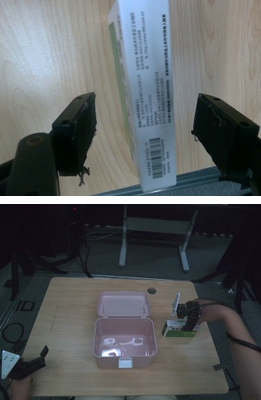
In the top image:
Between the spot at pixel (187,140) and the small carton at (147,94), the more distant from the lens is the spot at pixel (187,140).
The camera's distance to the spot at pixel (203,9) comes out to 194 mm.
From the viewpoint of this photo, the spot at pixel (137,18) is 98 mm away.
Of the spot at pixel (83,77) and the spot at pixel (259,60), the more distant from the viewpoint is the spot at pixel (259,60).
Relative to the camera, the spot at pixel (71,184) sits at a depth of 240 mm.
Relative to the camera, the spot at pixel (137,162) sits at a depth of 137 mm.
